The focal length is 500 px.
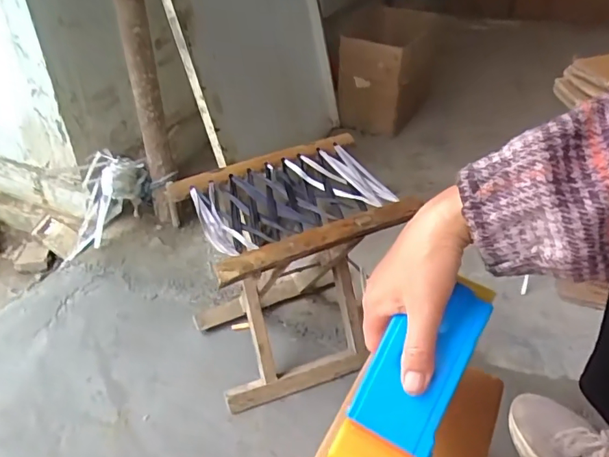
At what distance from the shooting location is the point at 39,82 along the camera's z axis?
88.2 cm

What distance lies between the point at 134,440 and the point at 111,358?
0.151 m

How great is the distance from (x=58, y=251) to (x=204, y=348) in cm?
41.6

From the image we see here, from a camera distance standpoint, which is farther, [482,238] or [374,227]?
[374,227]

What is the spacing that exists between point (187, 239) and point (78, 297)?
232 mm

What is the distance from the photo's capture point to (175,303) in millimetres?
883

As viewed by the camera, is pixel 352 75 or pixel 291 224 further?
pixel 352 75

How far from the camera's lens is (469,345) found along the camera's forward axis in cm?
34.7

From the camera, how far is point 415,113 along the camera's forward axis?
4.757 feet

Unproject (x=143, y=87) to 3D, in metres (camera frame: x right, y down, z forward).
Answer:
(-0.281, -0.247, 0.882)

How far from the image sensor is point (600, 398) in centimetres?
50.2

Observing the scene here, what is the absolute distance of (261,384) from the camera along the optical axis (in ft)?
2.390

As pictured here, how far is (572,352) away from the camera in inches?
30.11

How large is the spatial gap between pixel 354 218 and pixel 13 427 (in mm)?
556

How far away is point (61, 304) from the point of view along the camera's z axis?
881 millimetres

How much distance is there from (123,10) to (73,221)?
457 mm

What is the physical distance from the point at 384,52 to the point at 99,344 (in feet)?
2.965

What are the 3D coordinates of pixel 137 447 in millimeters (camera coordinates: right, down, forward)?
(-224, 294, 675)

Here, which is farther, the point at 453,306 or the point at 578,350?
the point at 578,350

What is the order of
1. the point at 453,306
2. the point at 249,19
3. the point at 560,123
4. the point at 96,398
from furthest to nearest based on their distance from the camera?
the point at 249,19
the point at 96,398
the point at 453,306
the point at 560,123

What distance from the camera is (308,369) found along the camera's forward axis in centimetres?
75.1

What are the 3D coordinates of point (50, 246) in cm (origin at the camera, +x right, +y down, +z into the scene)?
(-51.0, 3.6, 101.0)

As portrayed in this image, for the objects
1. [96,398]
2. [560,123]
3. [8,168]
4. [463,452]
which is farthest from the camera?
[8,168]
